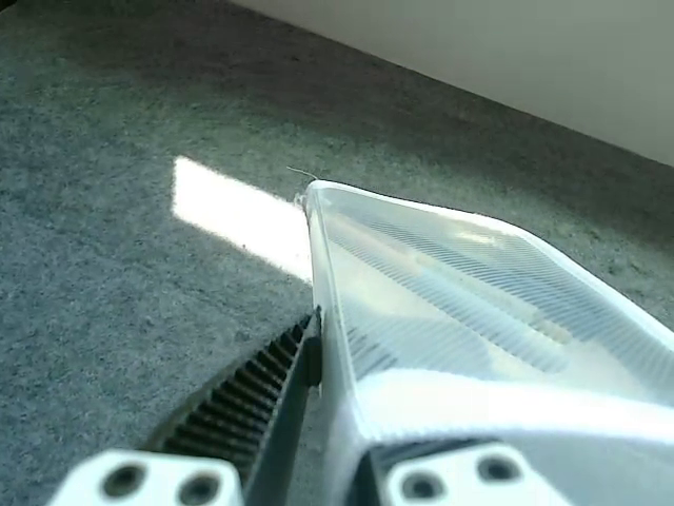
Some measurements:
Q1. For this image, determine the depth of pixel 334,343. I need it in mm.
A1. 127

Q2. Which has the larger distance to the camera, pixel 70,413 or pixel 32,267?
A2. pixel 32,267

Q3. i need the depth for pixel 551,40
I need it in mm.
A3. 391

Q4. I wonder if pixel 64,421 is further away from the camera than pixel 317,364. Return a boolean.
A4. True

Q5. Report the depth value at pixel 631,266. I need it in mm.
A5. 371

